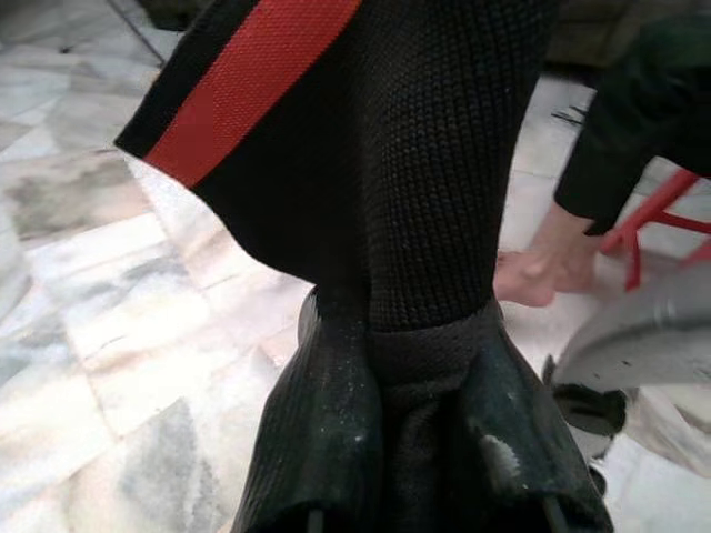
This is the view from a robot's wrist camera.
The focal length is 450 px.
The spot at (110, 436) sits 84.3 cm from the camera.
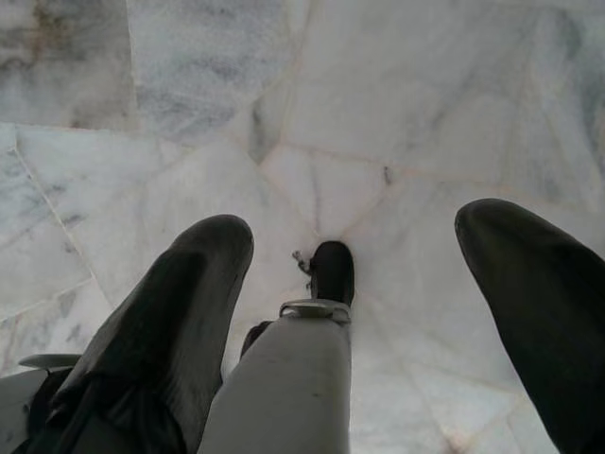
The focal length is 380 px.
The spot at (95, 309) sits 71.2 cm from the camera.
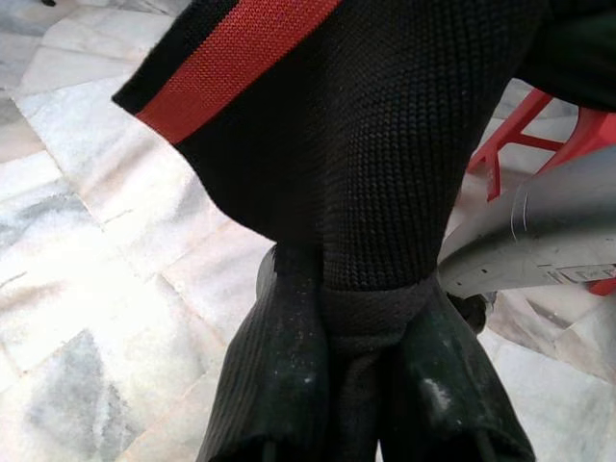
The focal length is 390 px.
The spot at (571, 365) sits 86.4 cm from the camera.
